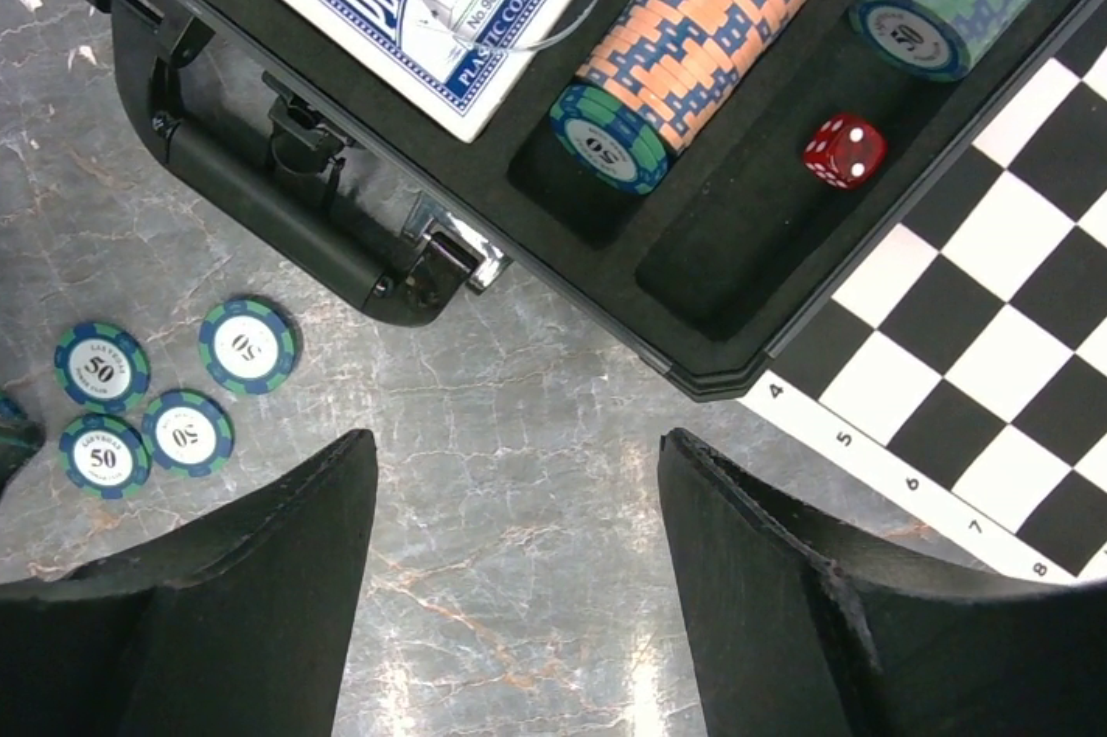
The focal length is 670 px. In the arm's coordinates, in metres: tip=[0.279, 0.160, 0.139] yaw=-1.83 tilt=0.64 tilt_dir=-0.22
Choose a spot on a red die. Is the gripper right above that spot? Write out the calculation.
Red die: at (845, 150)
Going straight down, the gripper lands at: (531, 329)
Gap right in the picture ≈ 0.100 m
Gap up in the picture ≈ 0.067 m
Picture right, in the arm's axes = (cos(yaw), sin(yaw)) = (cos(-1.83), sin(-1.83)) = (-0.256, -0.967)
Picture up, in the arm's axes = (-sin(yaw), cos(yaw)) = (0.967, -0.256)
Move = gap right × picture right + gap up × picture up = 0.100 × (-0.256, -0.967) + 0.067 × (0.967, -0.256) = (0.039, -0.114) m
New position = tip + move = (0.279, 0.160) + (0.039, -0.114) = (0.318, 0.046) m
Distance to move = √(0.039² + (-0.114)²) = 0.120 m
Lined up (within 0.02 m)? 0.120 ≥ 0.02, so no
